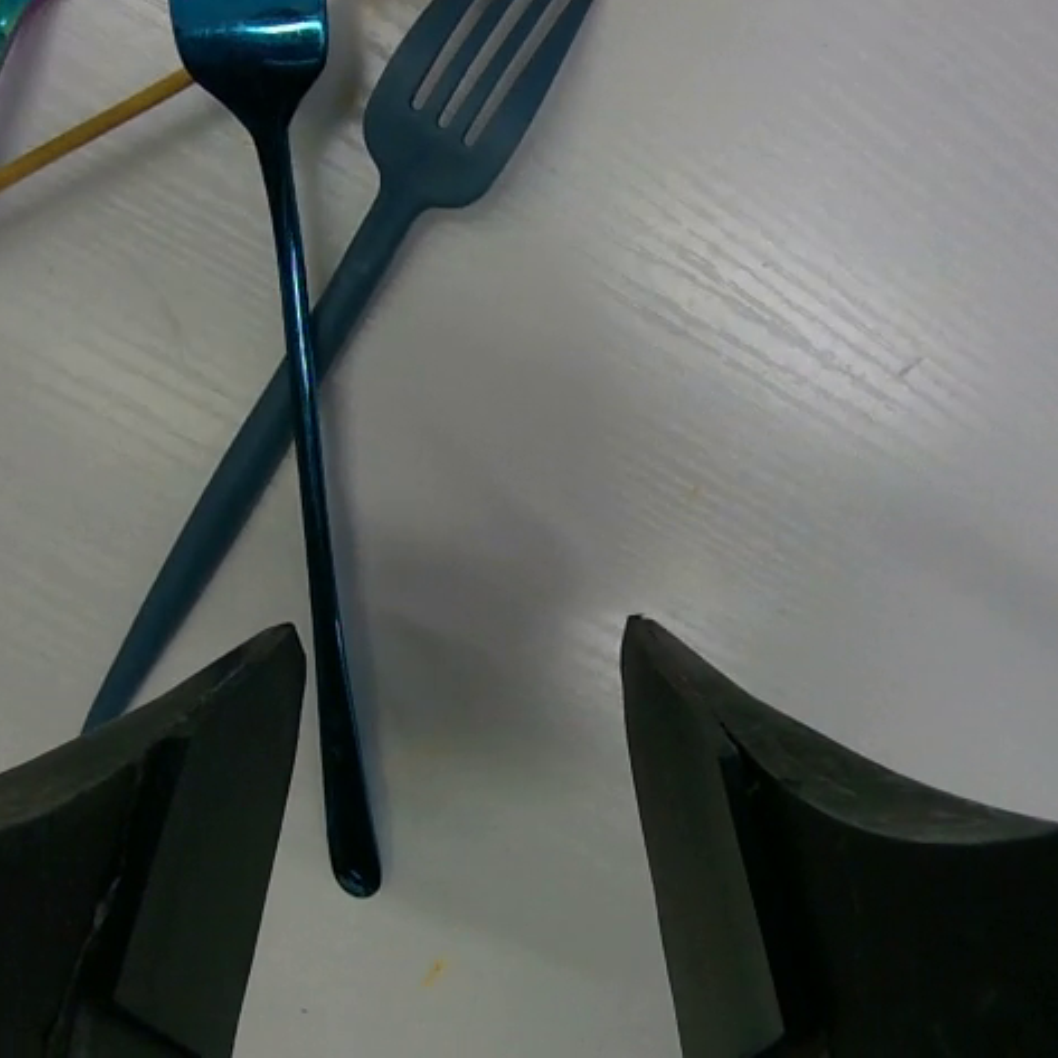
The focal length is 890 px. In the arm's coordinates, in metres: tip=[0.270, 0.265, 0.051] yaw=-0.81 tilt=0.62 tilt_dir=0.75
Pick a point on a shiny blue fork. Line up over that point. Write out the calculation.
Shiny blue fork: at (251, 41)
Where the gripper would land: (464, 589)
Offset right in the picture ≈ -0.029 m
Offset up in the picture ≈ 0.093 m
Picture right, in the arm's axes = (cos(yaw), sin(yaw)) = (cos(-0.81), sin(-0.81)) = (0.689, -0.724)
Picture up, in the arm's axes = (-sin(yaw), cos(yaw)) = (0.724, 0.689)
Move = offset right * picture right + offset up * picture up = -0.029 * (0.689, -0.724) + 0.093 * (0.724, 0.689) = (0.047, 0.085) m
New position = tip + move = (0.270, 0.265) + (0.047, 0.085) = (0.317, 0.350) m
Distance to move = sqrt(0.047^2 + 0.085^2) = 0.097 m
Already lined up (within 0.02 m)? 0.097 >= 0.02, so no
